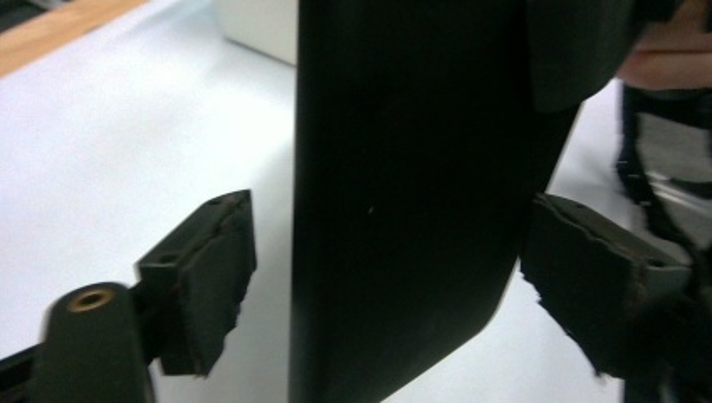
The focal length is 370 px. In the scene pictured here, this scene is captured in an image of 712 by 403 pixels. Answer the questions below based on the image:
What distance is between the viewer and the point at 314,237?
7.3 centimetres

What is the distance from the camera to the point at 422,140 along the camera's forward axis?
0.244 feet

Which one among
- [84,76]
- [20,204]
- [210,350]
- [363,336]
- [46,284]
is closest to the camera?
[210,350]

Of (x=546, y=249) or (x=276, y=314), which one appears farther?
(x=276, y=314)

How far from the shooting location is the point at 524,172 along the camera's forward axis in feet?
0.32

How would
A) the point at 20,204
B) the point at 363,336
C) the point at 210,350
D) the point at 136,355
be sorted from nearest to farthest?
the point at 136,355 → the point at 210,350 → the point at 363,336 → the point at 20,204

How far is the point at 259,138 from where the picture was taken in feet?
0.94

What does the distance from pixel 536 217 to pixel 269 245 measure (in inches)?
6.77

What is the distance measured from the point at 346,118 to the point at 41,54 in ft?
1.44

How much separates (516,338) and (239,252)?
18.9 cm

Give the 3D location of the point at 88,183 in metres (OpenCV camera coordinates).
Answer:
(-0.185, -0.013, 0.249)

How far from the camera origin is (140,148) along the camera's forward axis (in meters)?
0.27

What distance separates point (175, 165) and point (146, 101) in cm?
7.9

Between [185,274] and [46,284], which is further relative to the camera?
[46,284]

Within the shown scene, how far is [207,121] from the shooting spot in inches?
11.53

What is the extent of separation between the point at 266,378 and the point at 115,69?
0.976 feet

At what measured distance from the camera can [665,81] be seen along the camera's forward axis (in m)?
0.16

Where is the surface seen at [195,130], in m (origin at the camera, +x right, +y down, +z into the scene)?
(-0.126, -0.057, 0.286)

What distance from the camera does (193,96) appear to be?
30.8 centimetres

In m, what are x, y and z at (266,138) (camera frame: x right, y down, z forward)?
(-0.071, -0.050, 0.287)

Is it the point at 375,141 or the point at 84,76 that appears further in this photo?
the point at 84,76

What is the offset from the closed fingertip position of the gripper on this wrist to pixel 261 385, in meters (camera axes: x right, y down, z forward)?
(-0.059, 0.087, 0.074)

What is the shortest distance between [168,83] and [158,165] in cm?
9.5

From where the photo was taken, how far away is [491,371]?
20.1 centimetres

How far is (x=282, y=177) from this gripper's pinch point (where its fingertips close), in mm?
168

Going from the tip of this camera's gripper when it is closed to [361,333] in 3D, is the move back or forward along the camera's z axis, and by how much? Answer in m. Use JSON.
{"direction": "back", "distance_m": 0.022}

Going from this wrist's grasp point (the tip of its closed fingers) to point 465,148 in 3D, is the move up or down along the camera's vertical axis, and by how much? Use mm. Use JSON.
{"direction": "up", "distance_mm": 19}
